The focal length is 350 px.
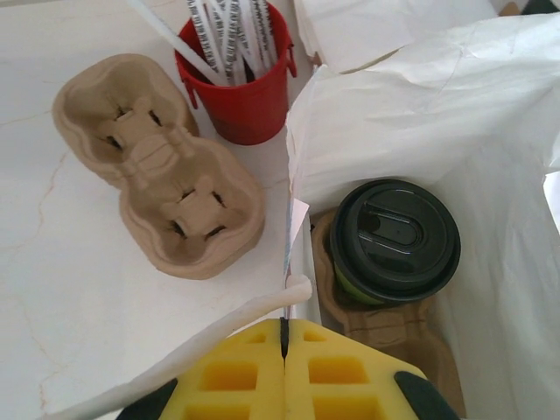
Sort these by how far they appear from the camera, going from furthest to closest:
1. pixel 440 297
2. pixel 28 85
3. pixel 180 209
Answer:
pixel 28 85
pixel 180 209
pixel 440 297

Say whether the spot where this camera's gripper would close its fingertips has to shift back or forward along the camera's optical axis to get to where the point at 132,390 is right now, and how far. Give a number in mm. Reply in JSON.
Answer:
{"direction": "back", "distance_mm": 34}

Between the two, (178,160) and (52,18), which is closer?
(178,160)

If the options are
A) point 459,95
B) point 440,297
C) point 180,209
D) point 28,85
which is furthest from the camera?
point 28,85

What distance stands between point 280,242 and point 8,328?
0.297 meters

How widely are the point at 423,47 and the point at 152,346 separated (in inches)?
13.53

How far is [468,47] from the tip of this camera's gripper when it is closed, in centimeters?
14.0

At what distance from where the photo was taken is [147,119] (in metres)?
0.340

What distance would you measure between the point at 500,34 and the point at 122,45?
42.9 cm

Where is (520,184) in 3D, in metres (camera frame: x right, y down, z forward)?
(0.137, -0.014, 0.195)

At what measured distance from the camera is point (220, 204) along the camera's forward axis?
0.320m

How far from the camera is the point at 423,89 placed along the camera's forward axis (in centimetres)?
16.4

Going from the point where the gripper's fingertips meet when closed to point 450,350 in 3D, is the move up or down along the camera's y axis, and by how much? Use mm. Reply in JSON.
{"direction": "down", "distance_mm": 75}

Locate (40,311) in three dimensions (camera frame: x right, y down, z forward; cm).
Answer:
(-25.2, 10.7, 35.7)

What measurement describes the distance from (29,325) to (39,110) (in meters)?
0.250

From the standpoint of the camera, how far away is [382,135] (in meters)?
0.200

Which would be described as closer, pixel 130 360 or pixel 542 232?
pixel 542 232

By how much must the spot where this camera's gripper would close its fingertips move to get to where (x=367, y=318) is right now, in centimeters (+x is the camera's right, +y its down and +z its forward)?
(6.7, 5.1, 17.4)

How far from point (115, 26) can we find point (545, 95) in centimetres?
46.9

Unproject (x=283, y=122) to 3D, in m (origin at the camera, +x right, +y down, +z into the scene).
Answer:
(0.004, -0.099, 0.389)

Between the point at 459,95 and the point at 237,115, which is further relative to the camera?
the point at 237,115

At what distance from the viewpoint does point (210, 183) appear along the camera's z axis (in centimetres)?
32.2

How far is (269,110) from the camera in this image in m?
0.345

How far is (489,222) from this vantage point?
0.724 ft

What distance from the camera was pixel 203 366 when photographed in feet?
0.220

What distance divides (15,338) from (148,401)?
40.2 centimetres

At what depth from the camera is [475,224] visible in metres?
0.233
